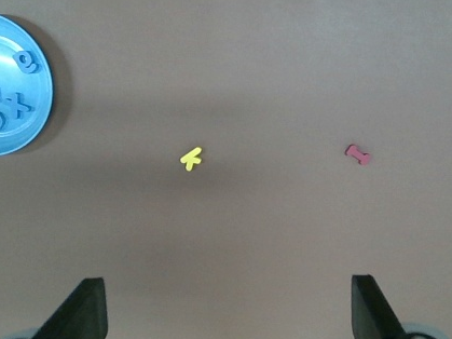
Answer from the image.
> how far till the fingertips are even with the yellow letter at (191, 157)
16.7 inches
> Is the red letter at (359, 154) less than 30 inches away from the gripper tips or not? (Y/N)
Y
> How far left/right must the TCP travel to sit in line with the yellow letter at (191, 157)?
3.0 inches to the left
